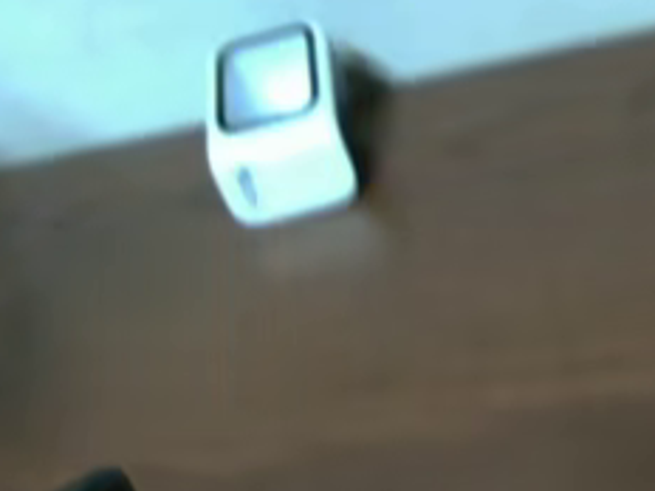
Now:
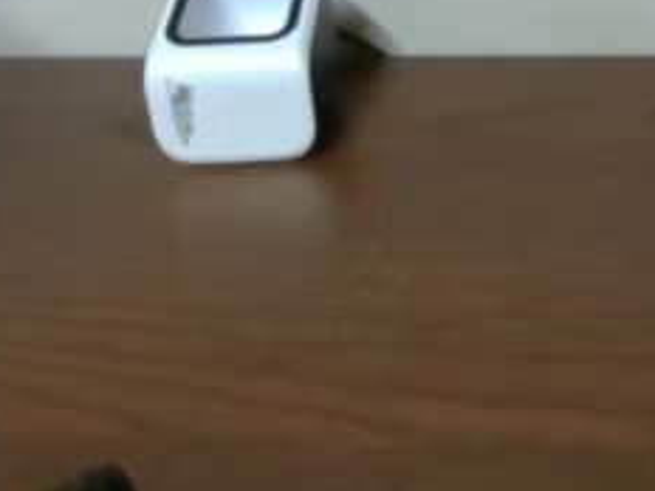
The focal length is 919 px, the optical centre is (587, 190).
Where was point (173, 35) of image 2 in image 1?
[222, 124]
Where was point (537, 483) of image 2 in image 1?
[592, 430]
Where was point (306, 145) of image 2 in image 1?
[353, 192]
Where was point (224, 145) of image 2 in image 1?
[287, 205]
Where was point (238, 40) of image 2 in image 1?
[276, 119]
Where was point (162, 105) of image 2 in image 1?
[231, 186]
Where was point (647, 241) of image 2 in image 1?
[636, 219]
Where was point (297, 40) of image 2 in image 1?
[324, 109]
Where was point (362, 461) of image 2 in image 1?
[466, 439]
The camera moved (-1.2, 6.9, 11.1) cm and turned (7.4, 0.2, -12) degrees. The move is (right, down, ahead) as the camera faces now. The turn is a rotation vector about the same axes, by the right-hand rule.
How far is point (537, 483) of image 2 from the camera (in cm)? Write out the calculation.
Same point in image 1: (592, 430)
Lens distortion: small
Corrected for the turn = (592, 430) rotated by (-7.4, -0.2, 12) degrees = (524, 556)
Shift in y = 556 - 483 = 73 px
Pixels from centre = 556 - 190 = 366 px
Depth = (focal length × move down - pixels from centre × move ahead) / shift = (919 × 6.9 - 366 × 11.1) / 73 = (6341.1 - 4062.6) / 73 = 2278.5 / 73 = 31.2 cm
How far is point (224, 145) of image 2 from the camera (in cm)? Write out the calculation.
Same point in image 1: (287, 205)
Lens distortion: small
Corrected for the turn = (287, 205) rotated by (-7.4, -0.2, 12) degrees = (273, 260)
Shift in y = 260 - 145 = 115 px
Pixels from centre = 260 - 190 = 70 px
Depth = (focal length × move down - pixels from centre × move ahead) / shift = (919 × 6.9 - 70 × 11.1) / 115 = (6341.1 - 777) / 115 = 5564.1 / 115 = 48.4 cm
